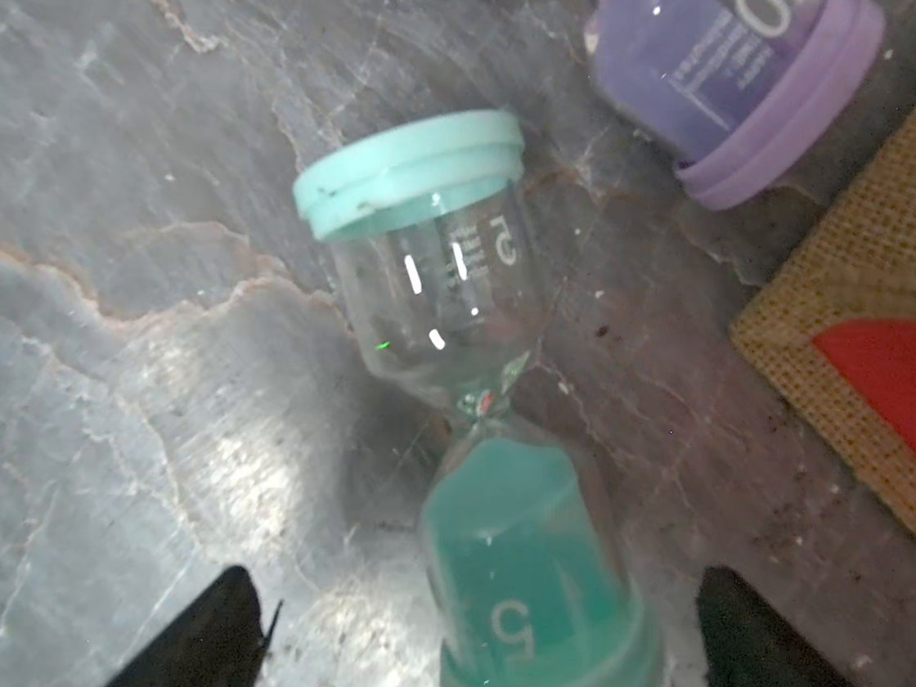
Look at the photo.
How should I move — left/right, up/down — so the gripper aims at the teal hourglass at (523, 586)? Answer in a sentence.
The planar move that aligns the end effector with the teal hourglass at (523, 586) is 0.5 cm right and 0.1 cm up.

